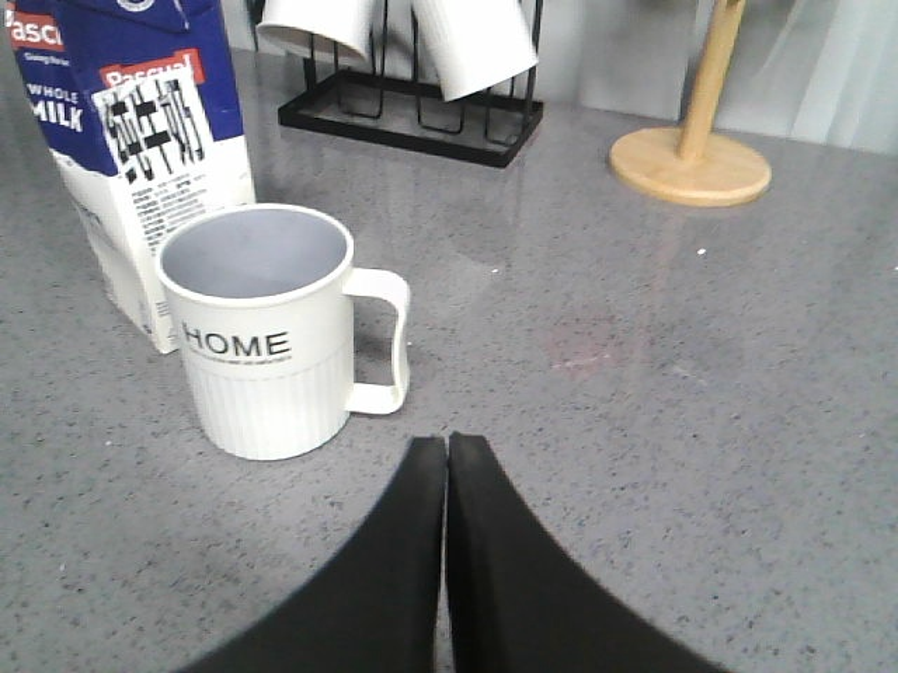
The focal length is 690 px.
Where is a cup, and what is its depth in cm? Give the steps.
Location: (260, 279)
Edge pixels: (261, 205), (328, 438)
Size in the image = sqrt((328 - 261)^2 + (438 - 205)^2) = 242 px
True size ≈ 11.9 cm
Distance from the camera = focal length * true size / size in the image = 690 * 11.9 / 242 = 33.9 cm
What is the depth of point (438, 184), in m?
0.56
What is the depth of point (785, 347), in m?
0.42
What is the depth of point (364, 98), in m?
0.68
